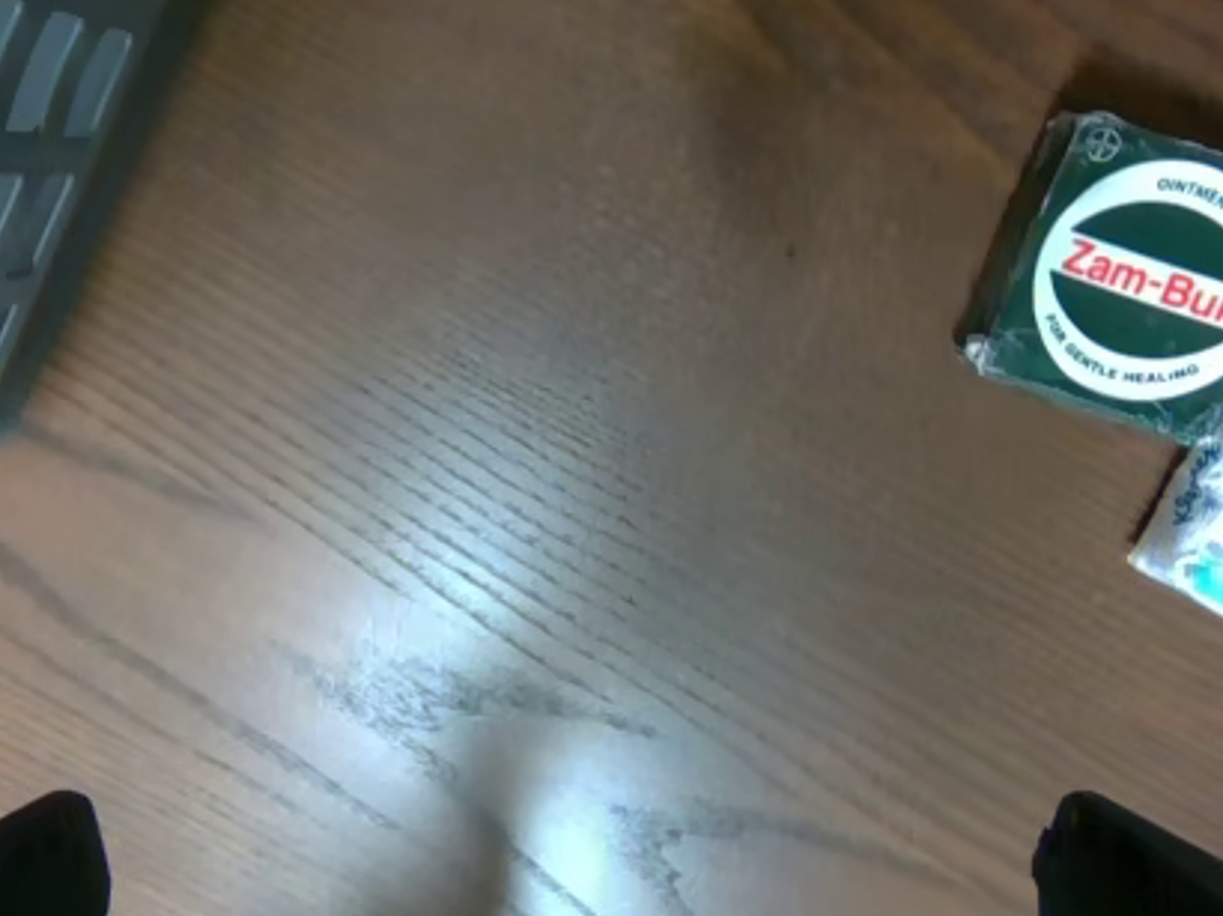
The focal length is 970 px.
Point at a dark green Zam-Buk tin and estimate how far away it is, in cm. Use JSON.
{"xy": [1146, 267], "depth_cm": 22.7}
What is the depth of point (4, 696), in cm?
33.3
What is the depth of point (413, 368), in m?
0.284
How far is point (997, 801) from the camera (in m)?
0.293
